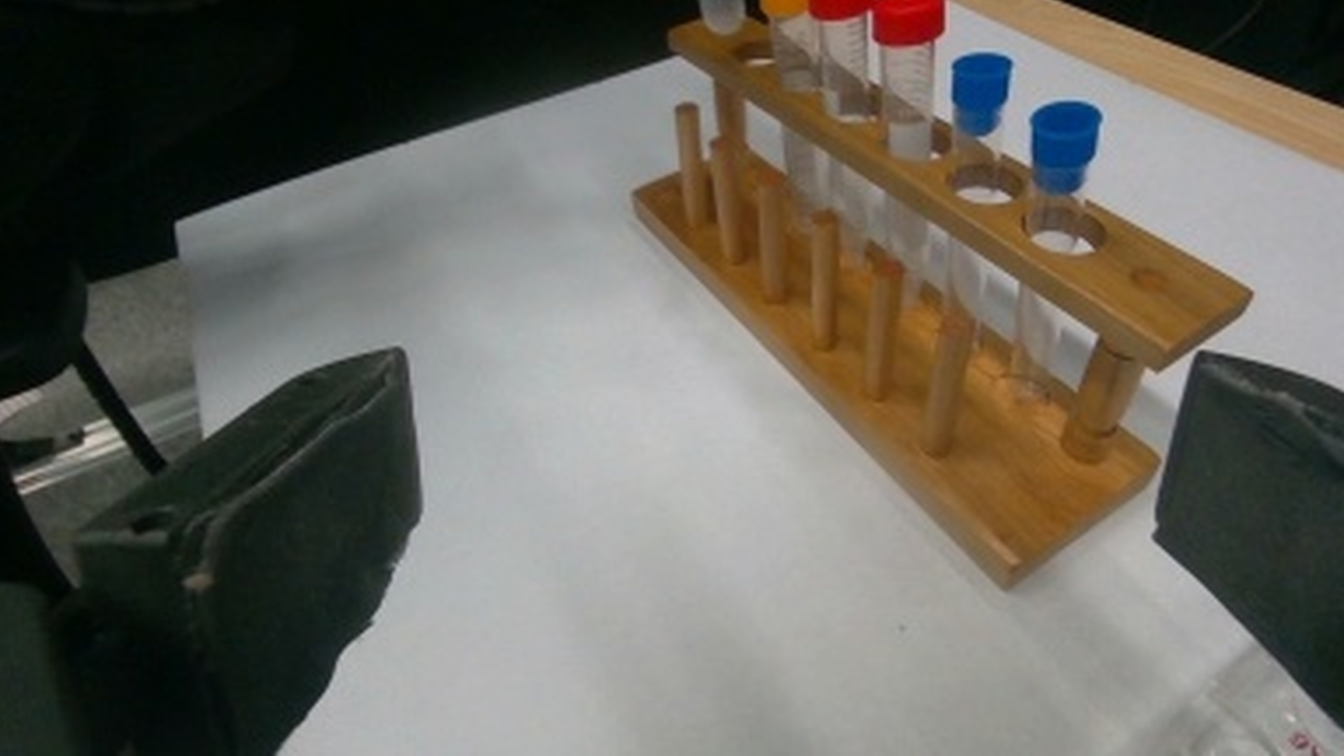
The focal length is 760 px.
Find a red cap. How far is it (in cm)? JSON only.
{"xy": [915, 5], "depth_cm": 21.8}
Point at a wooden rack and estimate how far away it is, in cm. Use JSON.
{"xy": [1016, 467], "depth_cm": 24.3}
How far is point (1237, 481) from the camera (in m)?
0.07
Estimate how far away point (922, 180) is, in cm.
23.7
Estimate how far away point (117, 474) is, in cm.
113.4
